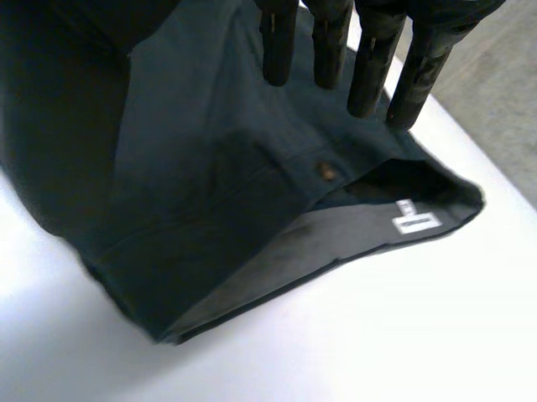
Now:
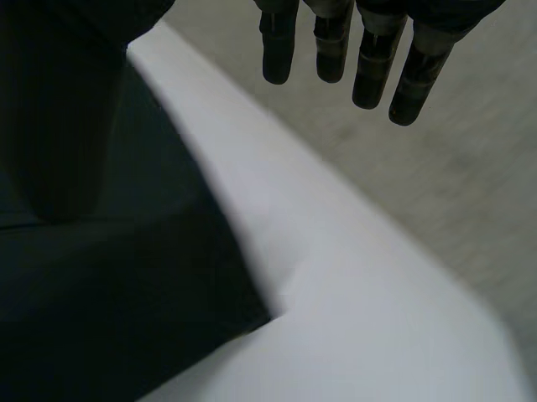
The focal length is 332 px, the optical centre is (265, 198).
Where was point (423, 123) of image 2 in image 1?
out of view
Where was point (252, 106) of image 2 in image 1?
[437, 108]
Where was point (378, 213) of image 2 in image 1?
out of view
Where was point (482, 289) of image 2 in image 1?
out of view
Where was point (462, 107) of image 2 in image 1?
out of view
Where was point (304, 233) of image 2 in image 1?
[492, 234]
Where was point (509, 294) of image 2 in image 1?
out of view
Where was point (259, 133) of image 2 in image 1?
[446, 134]
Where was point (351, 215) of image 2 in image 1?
[533, 232]
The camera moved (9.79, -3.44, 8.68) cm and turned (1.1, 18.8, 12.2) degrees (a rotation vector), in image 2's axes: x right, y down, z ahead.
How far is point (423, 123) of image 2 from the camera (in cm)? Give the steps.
In image 1: out of view, so can't triangulate
Estimated depth: about 56.7 cm
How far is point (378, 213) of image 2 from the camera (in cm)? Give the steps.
In image 1: out of view, so can't triangulate
Estimated depth: about 62.4 cm
